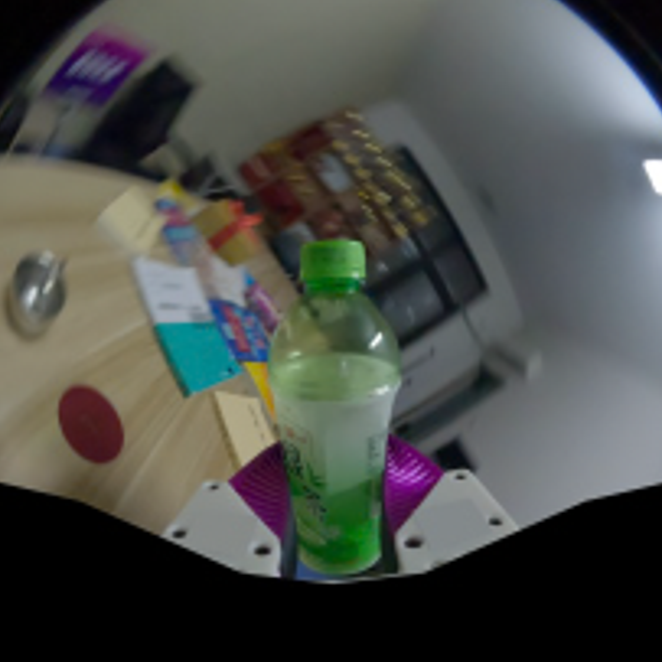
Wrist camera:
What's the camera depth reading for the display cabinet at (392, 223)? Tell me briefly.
Around 3.09 m.
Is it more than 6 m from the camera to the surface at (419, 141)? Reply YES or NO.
NO
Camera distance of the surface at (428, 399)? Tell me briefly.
I'd say 3.76 m.
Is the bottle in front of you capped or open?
The bottle is capped.
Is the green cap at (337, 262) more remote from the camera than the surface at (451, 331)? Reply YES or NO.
NO
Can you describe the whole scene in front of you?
The view is tilted and shows a room with a pale wooden table, on which there are a shiny metal object, a dark red disc and a jumble of colourful packets and papers. A cabinet with shelves stands against a pale wall in the background. Close to the camera, purple ribbed gripper fingers hold a bottle with a green top.
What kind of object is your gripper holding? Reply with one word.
Bottle
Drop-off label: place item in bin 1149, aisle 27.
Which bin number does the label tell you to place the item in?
The label says to place it in bin 1149.
